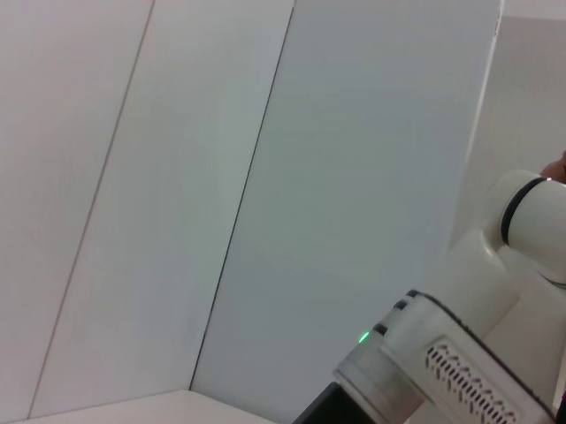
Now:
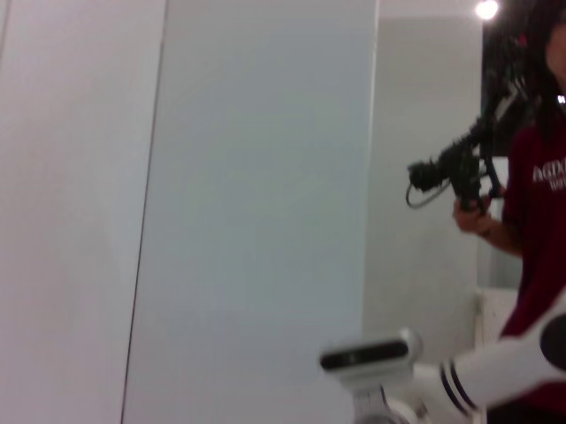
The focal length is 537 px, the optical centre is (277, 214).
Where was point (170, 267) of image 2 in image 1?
[265, 214]
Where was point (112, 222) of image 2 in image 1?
[223, 163]
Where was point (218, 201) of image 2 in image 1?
[318, 162]
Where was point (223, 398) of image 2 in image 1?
[293, 339]
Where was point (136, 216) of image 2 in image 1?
[244, 165]
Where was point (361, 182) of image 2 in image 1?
[458, 162]
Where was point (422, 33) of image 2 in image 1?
[558, 39]
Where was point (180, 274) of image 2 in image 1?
[274, 222]
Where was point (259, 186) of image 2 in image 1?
[358, 154]
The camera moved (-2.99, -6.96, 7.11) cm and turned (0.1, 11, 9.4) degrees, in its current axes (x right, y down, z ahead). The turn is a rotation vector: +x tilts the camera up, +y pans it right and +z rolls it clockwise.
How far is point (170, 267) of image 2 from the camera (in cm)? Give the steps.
In image 1: (265, 214)
Lens distortion: small
Without the rotation = (265, 214) rotated by (-0.1, -11, -9.4) degrees = (161, 226)
Disparity in y = 226 - 267 = -41 px
Pixels from centre = 226 - 214 = 12 px
Depth = (focal length * move down - pixels from centre * move ahead) / disparity = (537 * (-6.96) - 12 * 7.11) / (-41) = (-3737.52 - 85.32) / (-41) = -3822.84 / (-41) = 93.2 cm
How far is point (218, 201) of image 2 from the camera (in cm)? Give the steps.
In image 1: (318, 162)
Lens distortion: small
Without the rotation = (318, 162) rotated by (-0.1, -11, -9.4) degrees = (206, 165)
Disparity in y = 165 - 201 = -36 px
Pixels from centre = 165 - 214 = -49 px
Depth = (focal length * move down - pixels from centre * move ahead) / disparity = (537 * (-6.96) - (-49) * 7.11) / (-36) = (-3737.52 - (-348.39)) / (-36) = -3389.13 / (-36) = 94.1 cm
